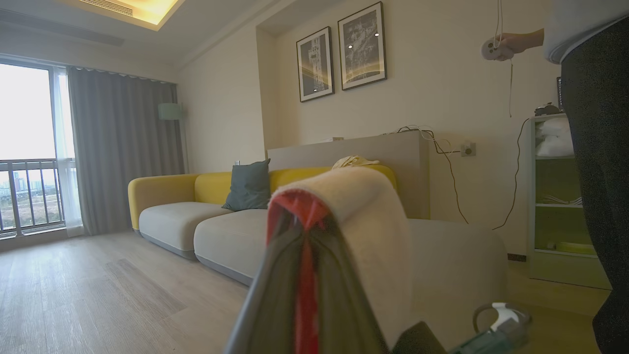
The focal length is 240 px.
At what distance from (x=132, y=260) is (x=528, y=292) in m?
2.584

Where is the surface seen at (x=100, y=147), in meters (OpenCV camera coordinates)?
(-2.471, -0.259, 2.727)

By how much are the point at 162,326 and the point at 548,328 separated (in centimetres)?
163.6

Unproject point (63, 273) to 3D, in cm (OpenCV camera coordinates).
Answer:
(-178.3, 73.9, 162.7)

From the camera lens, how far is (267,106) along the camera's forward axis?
7.779ft

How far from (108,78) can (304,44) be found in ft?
8.048

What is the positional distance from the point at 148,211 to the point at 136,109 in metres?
1.568

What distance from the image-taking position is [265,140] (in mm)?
2361

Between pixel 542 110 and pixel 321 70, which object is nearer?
pixel 542 110

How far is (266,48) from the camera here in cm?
234.9

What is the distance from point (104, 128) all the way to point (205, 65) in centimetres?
138.9

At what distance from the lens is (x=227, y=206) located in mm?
1998

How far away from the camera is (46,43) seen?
2304 millimetres

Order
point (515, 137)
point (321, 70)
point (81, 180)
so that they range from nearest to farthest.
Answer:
1. point (515, 137)
2. point (321, 70)
3. point (81, 180)

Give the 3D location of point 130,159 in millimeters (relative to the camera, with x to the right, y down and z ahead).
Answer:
(-2282, -137, 2964)

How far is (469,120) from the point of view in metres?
1.495

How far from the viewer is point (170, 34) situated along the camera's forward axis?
254.6 centimetres

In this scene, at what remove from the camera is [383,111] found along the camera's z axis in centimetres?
182.5

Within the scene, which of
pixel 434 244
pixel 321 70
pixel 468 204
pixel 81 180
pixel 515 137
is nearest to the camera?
pixel 434 244

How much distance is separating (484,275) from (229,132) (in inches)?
101.54

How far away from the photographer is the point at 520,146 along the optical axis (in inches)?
53.09

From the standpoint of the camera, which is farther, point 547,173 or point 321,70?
point 321,70

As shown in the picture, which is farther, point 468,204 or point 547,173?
point 468,204
